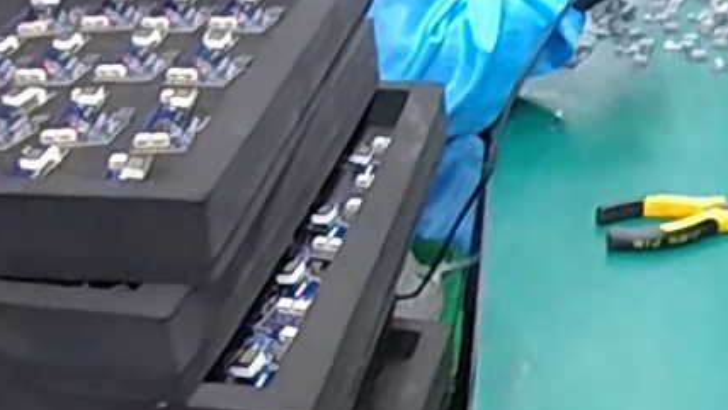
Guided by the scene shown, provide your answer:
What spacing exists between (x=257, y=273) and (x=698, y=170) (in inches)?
19.97

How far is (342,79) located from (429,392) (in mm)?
223

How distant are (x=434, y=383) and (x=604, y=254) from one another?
163 mm

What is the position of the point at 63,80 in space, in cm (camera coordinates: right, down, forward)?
(-15.4, -6.4, 52.4)

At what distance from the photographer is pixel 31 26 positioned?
0.571 metres

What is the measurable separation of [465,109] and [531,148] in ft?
0.220

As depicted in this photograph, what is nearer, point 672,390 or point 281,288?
point 281,288

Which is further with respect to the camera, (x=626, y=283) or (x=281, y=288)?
(x=626, y=283)

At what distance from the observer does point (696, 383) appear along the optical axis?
597mm

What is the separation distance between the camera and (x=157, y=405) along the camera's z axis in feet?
1.201

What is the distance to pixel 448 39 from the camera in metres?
0.826

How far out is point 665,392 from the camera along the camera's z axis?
59.4cm

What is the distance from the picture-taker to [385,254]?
44.1cm

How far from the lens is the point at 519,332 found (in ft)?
2.108

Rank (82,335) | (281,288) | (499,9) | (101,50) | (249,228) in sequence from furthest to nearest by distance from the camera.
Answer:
1. (499,9)
2. (101,50)
3. (281,288)
4. (249,228)
5. (82,335)

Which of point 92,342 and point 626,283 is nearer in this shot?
point 92,342

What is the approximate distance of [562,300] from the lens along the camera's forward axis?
674 millimetres

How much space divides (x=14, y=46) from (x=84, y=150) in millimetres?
143

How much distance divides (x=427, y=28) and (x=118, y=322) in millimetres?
522

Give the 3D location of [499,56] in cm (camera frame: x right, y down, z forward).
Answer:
(11.2, -12.3, 83.8)

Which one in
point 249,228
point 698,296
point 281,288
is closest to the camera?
point 249,228

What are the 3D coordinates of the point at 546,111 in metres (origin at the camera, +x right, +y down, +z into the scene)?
(0.164, -0.084, 0.903)

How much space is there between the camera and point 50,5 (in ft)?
1.941
